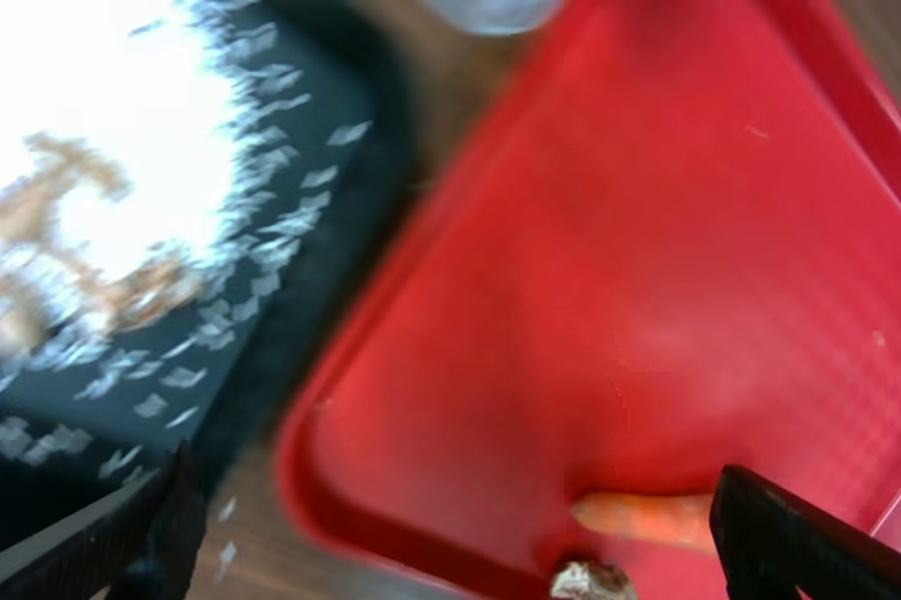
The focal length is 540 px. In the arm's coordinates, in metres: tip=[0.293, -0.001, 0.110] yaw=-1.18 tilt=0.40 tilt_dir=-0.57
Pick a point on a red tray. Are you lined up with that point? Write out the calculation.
Red tray: at (678, 297)
Going straight down, the gripper lands at: (356, 328)
Error right in the picture ≈ 0.152 m
Error up in the picture ≈ 0.000 m
Picture right, in the arm's axes = (cos(yaw), sin(yaw)) = (cos(-1.18), sin(-1.18)) = (0.381, -0.925)
Picture up, in the arm's axes = (-sin(yaw), cos(yaw)) = (0.925, 0.381)
Move = error right × picture right + error up × picture up = 0.152 × (0.381, -0.925) + 0.000 × (0.925, 0.381) = (0.058, -0.141) m
Goal = tip + move = (0.293, -0.001) + (0.058, -0.141) = (0.351, -0.142) m
Length of the move = √(0.058² + (-0.141)²) = 0.152 m
Lined up (within 0.02 m)? 0.152 ≥ 0.02, so no
